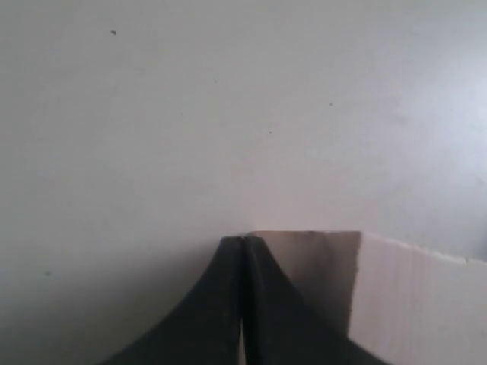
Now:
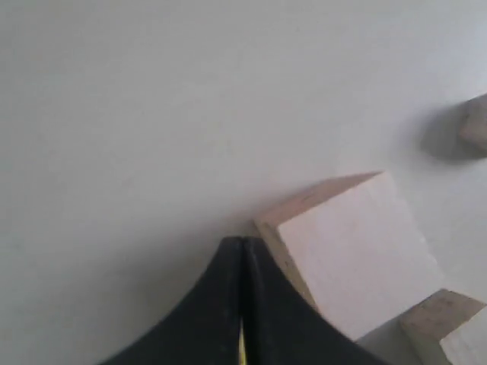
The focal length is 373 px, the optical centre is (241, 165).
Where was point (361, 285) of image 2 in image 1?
out of view
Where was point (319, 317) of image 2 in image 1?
on the gripper
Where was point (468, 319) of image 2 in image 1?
out of view
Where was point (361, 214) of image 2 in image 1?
out of view
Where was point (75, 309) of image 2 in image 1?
out of view
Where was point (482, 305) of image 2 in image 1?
out of view
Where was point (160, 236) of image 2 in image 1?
out of view
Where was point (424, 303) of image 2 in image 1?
out of view
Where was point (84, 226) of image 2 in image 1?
out of view
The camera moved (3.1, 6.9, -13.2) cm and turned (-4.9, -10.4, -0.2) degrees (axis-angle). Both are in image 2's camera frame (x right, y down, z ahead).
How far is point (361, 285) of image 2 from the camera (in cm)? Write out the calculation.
Same point in image 1: out of view, so can't triangulate
Depth ≈ 21.8 cm
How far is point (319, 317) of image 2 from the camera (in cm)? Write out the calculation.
Same point in image 1: it moves with the camera, so can't triangulate
Depth ≈ 7.5 cm
